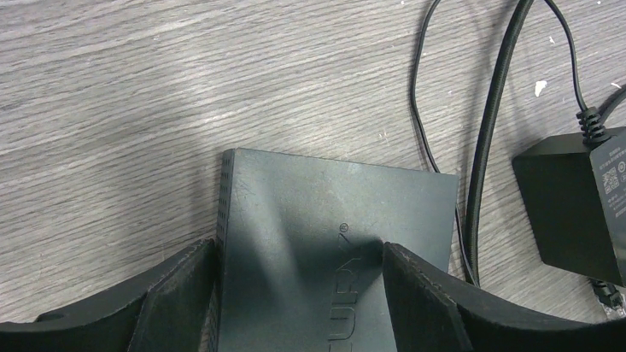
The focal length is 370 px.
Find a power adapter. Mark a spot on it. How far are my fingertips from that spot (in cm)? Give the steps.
Where the fingertips would meet: at (297, 249), depth: about 14.9 cm
Power adapter: at (582, 180), depth: about 17.0 cm
Forward = object depth - fingertip depth = 17.0 - 14.9 = 2.1 cm
Right of the fingertips: about 13.2 cm
Down from the fingertips: about -2.9 cm
Distance = sqrt(forward^2 + right^2 + down^2) = sqrt(2.1^2 + 13.2^2 + (-2.9)^2) = 13.7 cm
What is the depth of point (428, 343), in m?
0.10
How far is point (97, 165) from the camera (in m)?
0.14
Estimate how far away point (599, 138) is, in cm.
16.7
